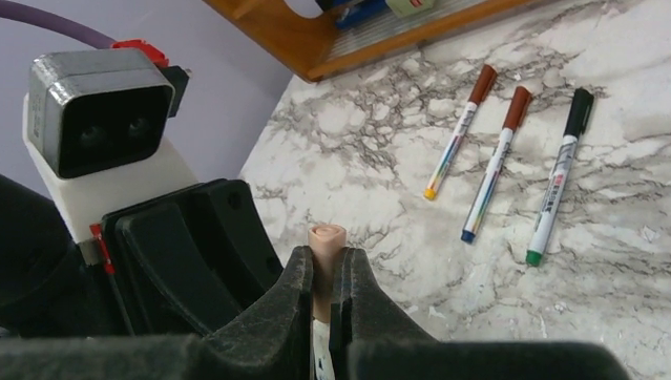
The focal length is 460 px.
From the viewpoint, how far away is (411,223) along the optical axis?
1.377 feet

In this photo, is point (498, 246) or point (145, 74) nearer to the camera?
point (145, 74)

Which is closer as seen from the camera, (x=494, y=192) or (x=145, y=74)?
(x=145, y=74)

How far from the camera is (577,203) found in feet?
1.017

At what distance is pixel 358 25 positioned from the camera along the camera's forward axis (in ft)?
2.196

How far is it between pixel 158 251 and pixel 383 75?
1.513 ft

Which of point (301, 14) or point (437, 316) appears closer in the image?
point (437, 316)

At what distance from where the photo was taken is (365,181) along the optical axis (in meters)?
0.500

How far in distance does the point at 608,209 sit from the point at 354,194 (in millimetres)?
265

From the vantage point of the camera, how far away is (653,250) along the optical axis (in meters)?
0.260

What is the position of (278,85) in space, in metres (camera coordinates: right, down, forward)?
(-0.100, -0.187, 0.823)

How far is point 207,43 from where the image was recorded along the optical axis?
2.444ft

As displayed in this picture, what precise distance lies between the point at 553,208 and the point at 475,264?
7.2 cm

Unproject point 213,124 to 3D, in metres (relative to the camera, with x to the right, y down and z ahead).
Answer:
(-0.202, -0.109, 0.770)

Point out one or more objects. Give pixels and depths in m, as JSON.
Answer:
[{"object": "peach cap", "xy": [328, 238], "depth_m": 0.136}]

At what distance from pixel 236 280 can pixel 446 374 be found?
0.534 ft

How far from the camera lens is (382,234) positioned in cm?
44.0

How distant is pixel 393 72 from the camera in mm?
562
